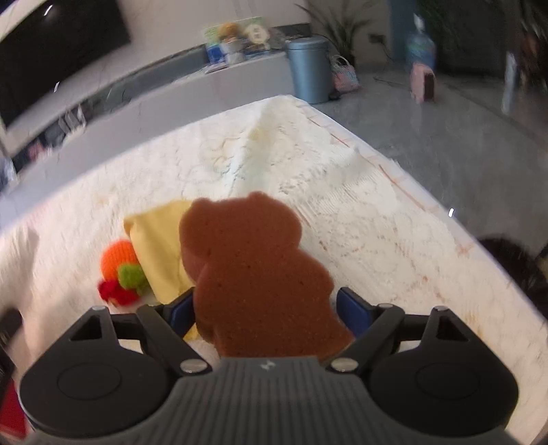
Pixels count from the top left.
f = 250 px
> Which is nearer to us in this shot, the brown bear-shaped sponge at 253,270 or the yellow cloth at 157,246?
brown bear-shaped sponge
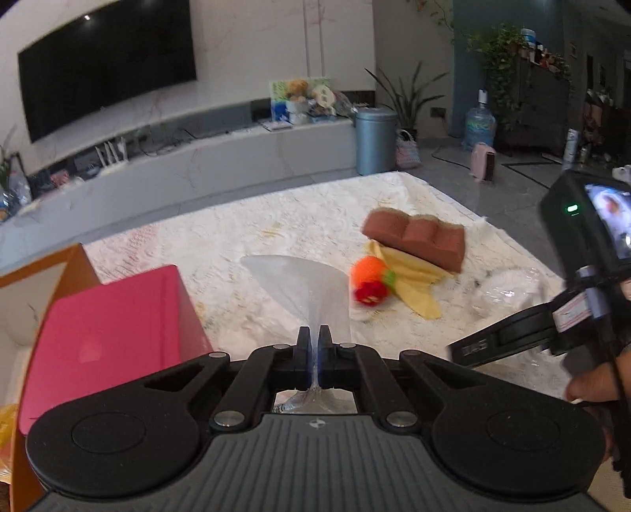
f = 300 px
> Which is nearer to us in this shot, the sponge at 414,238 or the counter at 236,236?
sponge
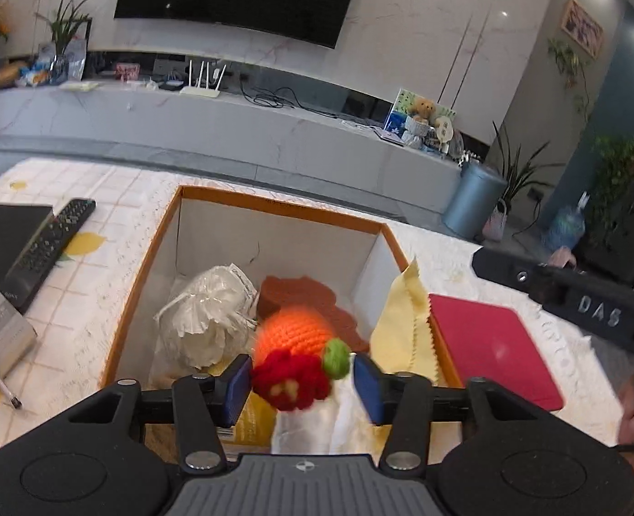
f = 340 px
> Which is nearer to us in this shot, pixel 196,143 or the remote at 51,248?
remote at 51,248
